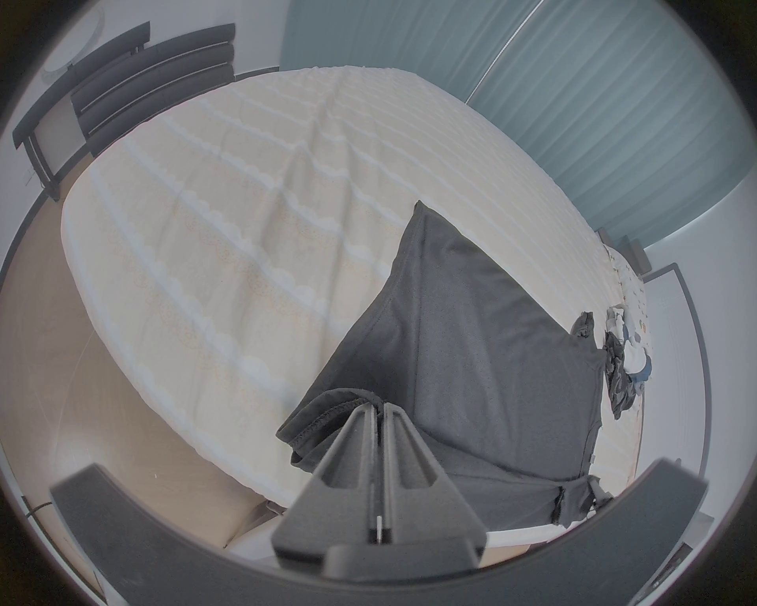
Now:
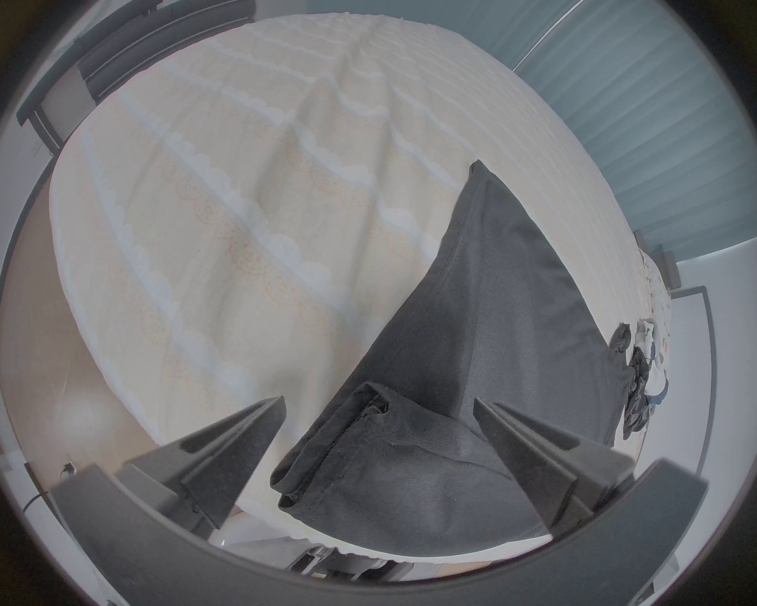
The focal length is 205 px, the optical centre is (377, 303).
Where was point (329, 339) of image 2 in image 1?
[317, 335]
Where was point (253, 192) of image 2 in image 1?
[259, 240]
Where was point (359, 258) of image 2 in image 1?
[334, 281]
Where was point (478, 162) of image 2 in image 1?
[419, 202]
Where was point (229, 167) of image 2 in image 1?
[238, 222]
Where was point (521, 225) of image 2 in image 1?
[459, 244]
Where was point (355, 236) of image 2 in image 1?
[330, 267]
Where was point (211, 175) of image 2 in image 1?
[225, 227]
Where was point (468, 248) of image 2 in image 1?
[413, 267]
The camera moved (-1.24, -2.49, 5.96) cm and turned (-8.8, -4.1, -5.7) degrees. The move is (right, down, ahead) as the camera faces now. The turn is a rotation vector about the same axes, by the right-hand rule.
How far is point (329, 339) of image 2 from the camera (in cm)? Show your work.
Match in image 1: (317, 335)
Lens distortion: small
With the camera's turn undone = (317, 335) rotated by (8.8, 4.1, 5.7) degrees = (332, 298)
Parallax in y = 298 - 339 = -41 px
Pixels from centre = 298 - 303 = -5 px
Depth = (focal length × move down - pixels from centre × move ahead) / parallax = (205 × (-2.49) - (-5) × 5.96) / (-41) = (-510.45 - (-29.8)) / (-41) = -480.65 / (-41) = 11.7 cm
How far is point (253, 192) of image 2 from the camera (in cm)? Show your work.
Match in image 1: (259, 240)
Lens distortion: too large to triangulate
Estimated depth ≈ 11.3 cm
